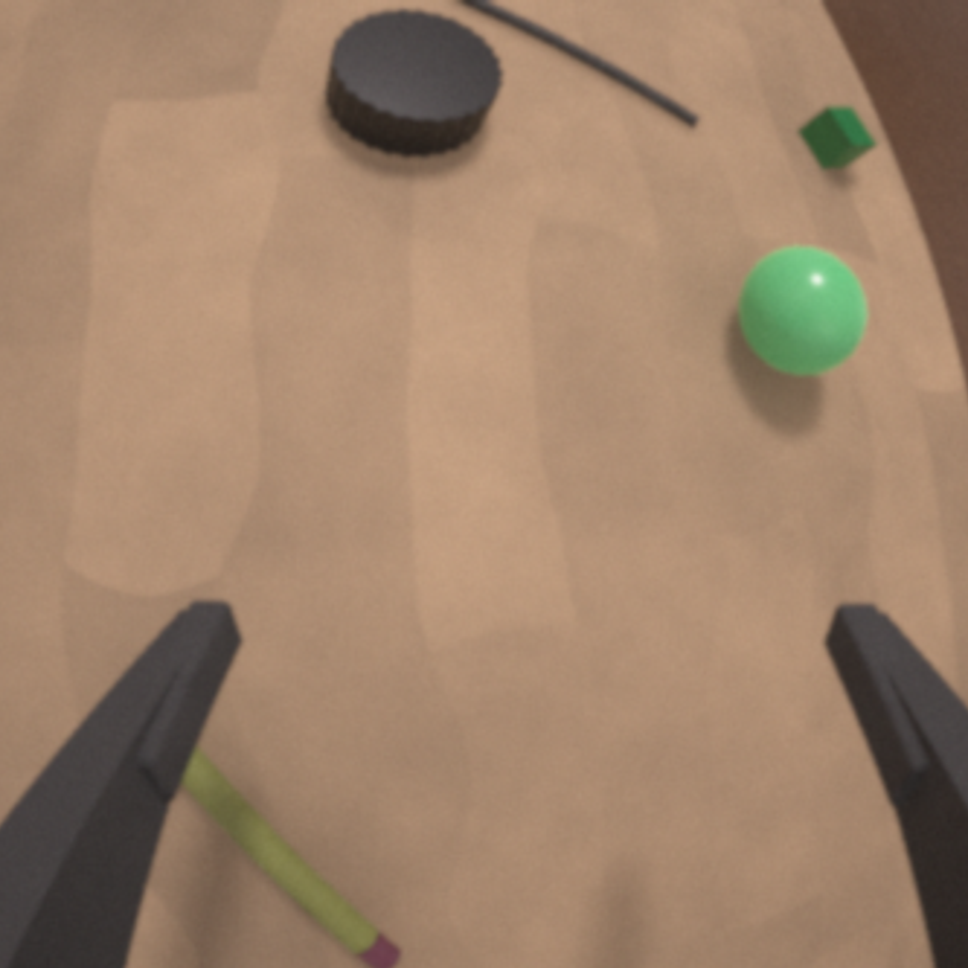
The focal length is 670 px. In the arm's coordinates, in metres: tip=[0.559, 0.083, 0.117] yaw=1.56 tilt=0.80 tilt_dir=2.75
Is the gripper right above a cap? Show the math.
Cap: at (411, 82)
Where the gripper would land if lowered straight down: (425, 625)
Offset right in the image ≈ -0.016 m
Offset up in the image ≈ 0.153 m
Image right, in the arm's axes = (cos(yaw), sin(yaw)) = (cos(1.56), sin(1.56)) = (0.011, 1.000)
Image up, in the arm's axes = (-sin(yaw), cos(yaw)) = (-1.000, 0.011)
Move = offset right × image right + offset up × image up = -0.016 × (0.011, 1.000) + 0.153 × (-1.000, 0.011) = (-0.153, -0.014) m
Goal = tip + move = (0.559, 0.083) + (-0.153, -0.014) = (0.406, 0.069) m
Length of the move = √((-0.153)² + (-0.014)²) = 0.154 m
Lined up (within 0.02 m)? 0.154 ≥ 0.02, so no
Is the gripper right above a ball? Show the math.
Ball: at (803, 309)
Where the gripper would land if lowered straight down: (425, 625)
Offset right in the image ≈ 0.101 m
Offset up in the image ≈ 0.091 m
Image right, in the arm's axes = (cos(yaw), sin(yaw)) = (cos(1.56), sin(1.56)) = (0.011, 1.000)
Image up, in the arm's axes = (-sin(yaw), cos(yaw)) = (-1.000, 0.011)
Move = offset right × image right + offset up × image up = 0.101 × (0.011, 1.000) + 0.091 × (-1.000, 0.011) = (-0.090, 0.102) m
Goal = tip + move = (0.559, 0.083) + (-0.090, 0.102) = (0.469, 0.185) m
Length of the move = √((-0.090)² + 0.102²) = 0.136 m
Lined up (within 0.02 m)? 0.136 ≥ 0.02, so no
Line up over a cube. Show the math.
Cube: at (835, 138)
Where the gripper would land if lowered straight down: (425, 625)
Offset right in the image ≈ 0.163 m
Offset up in the image ≈ 0.204 m
Image right, in the arm's axes = (cos(yaw), sin(yaw)) = (cos(1.56), sin(1.56)) = (0.011, 1.000)
Image up, in the arm's axes = (-sin(yaw), cos(yaw)) = (-1.000, 0.011)
Move = offset right × image right + offset up × image up = 0.163 × (0.011, 1.000) + 0.204 × (-1.000, 0.011) = (-0.202, 0.165) m
Goal = tip + move = (0.559, 0.083) + (-0.202, 0.165) = (0.357, 0.248) m
Length of the move = √((-0.202)² + 0.165²) = 0.261 m
Already lined up (within 0.02 m)? 0.261 ≥ 0.02, so no
